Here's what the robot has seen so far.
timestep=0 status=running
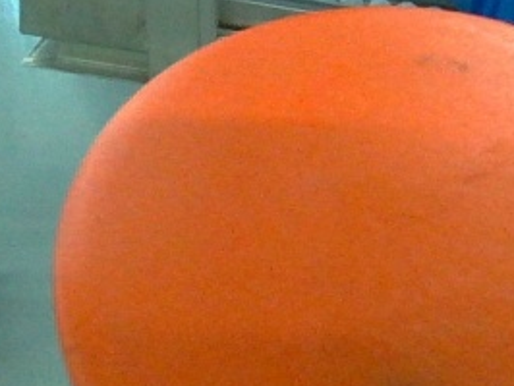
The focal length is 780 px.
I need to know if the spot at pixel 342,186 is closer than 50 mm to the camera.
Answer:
no
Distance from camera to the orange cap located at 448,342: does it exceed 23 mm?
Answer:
yes
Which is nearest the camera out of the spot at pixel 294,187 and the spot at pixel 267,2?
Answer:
the spot at pixel 294,187
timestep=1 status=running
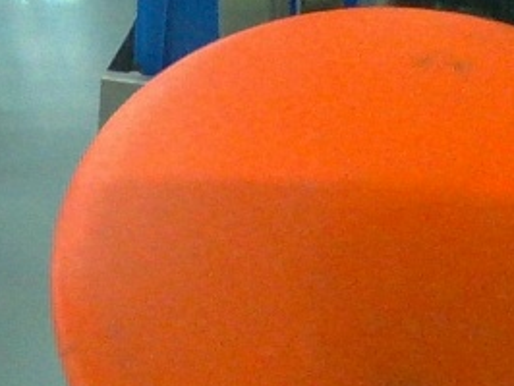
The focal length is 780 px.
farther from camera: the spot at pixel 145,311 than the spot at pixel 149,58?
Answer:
no
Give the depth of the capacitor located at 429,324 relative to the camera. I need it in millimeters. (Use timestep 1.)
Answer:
63 mm
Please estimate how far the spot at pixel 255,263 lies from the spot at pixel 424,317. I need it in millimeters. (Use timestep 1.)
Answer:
15 mm
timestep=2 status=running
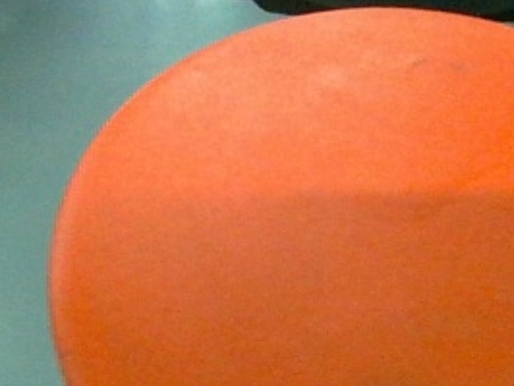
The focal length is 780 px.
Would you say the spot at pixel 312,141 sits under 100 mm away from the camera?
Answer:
yes
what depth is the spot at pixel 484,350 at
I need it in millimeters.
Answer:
64 mm
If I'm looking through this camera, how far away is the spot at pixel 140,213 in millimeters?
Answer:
71 mm
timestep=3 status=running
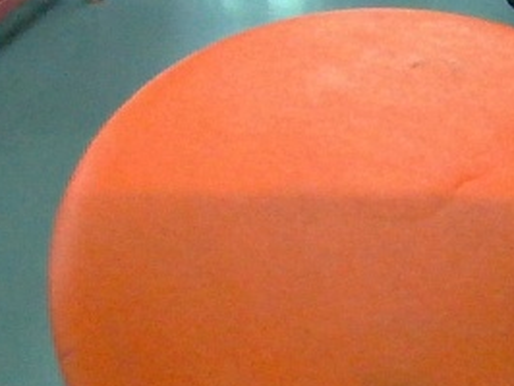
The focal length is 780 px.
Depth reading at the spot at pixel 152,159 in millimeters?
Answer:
73 mm
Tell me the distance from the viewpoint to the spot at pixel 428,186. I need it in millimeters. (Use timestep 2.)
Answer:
71 mm
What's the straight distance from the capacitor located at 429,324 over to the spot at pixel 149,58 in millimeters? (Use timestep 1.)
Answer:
833 mm
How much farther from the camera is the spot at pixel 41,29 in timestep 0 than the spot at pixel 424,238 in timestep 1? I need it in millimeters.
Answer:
719 mm
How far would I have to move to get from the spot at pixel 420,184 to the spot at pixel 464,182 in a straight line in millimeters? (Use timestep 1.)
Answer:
4 mm
